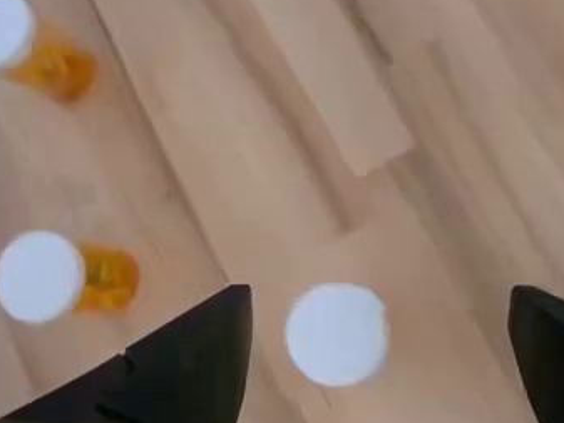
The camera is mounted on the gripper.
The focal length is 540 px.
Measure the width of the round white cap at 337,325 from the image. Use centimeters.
4.5 cm
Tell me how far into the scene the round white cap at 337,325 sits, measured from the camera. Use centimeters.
24.0 cm
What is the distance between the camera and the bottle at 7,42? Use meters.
0.295 m
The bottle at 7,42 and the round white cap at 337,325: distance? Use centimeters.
23.8 cm
